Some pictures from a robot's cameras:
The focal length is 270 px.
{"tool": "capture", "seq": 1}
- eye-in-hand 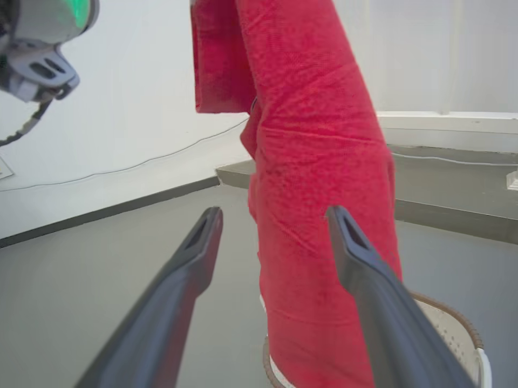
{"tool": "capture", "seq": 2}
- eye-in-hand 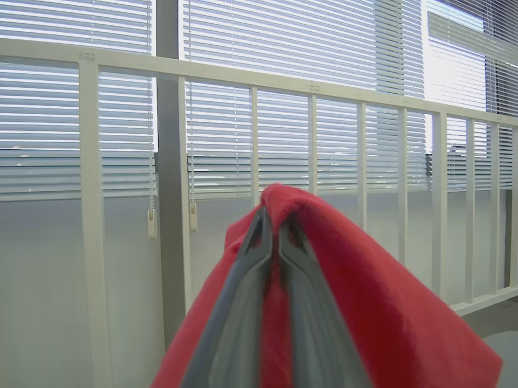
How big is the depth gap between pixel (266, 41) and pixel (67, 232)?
7.8 inches
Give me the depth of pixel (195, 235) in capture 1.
3.7 inches
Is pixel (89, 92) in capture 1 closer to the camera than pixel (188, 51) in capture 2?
No
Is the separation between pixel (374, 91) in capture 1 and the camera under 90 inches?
Yes
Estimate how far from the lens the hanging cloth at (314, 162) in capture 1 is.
5.3 inches
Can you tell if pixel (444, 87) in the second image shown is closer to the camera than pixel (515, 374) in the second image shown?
No
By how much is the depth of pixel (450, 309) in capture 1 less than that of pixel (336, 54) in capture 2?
21.6 inches
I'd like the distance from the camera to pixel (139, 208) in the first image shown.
44.8 inches
